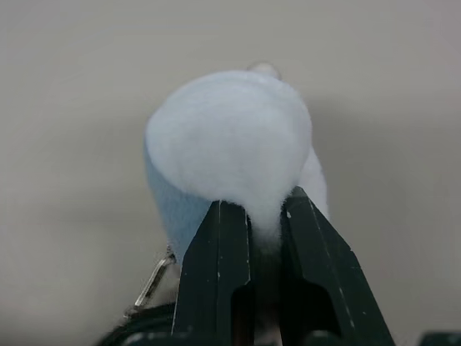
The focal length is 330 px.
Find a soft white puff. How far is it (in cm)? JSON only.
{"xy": [228, 137], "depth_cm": 8.0}
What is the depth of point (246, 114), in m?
0.081
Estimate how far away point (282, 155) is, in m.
0.079
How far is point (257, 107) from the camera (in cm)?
8.3
